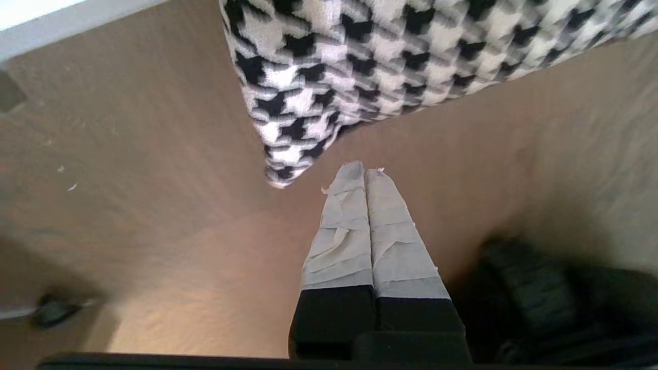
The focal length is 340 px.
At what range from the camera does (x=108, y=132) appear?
286mm

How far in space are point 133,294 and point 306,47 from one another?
414 mm

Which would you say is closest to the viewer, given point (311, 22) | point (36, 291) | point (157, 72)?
point (311, 22)

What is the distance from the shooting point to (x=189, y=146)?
0.310 m

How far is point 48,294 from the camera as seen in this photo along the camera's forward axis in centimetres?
38.6

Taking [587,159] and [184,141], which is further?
[587,159]

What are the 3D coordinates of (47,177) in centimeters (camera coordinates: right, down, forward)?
(-25.5, -1.0, 29.9)

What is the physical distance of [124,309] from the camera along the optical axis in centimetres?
42.4

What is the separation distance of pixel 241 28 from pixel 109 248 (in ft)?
1.119

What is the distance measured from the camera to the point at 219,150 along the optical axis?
0.318 meters

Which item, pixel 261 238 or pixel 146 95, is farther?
pixel 261 238

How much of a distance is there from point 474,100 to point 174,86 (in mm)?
285

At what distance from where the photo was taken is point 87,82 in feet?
0.850

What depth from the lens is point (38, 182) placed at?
0.300 m

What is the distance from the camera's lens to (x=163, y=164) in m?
0.314

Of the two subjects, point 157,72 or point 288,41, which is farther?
point 157,72

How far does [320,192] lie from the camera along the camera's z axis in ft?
1.244

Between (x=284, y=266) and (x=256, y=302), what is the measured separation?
82 mm

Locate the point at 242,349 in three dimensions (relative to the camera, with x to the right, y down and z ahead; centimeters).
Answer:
(-14.2, 26.4, 54.7)

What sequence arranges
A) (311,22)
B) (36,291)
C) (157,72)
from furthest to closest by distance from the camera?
(36,291) → (157,72) → (311,22)

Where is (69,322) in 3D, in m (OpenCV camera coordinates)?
(-0.307, 0.157, 0.390)

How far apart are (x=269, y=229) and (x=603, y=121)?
16.48 inches

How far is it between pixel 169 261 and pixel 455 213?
36.0cm
